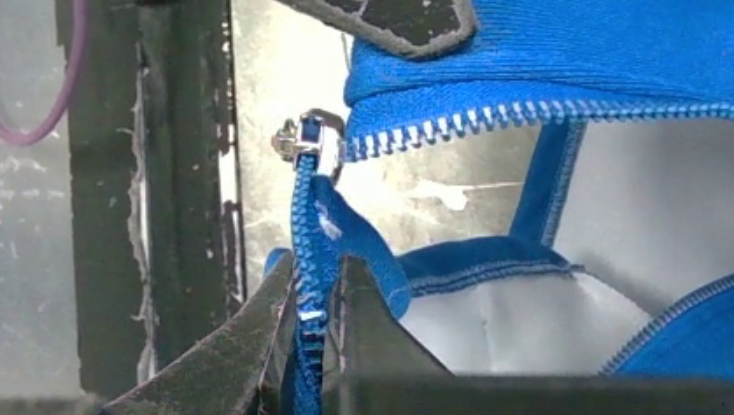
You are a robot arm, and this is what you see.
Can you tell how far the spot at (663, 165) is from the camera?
0.39 m
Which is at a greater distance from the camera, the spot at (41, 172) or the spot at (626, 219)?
the spot at (41, 172)
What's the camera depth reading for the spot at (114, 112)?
0.48 m
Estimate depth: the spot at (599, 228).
0.40 m
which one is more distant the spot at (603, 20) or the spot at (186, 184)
the spot at (186, 184)
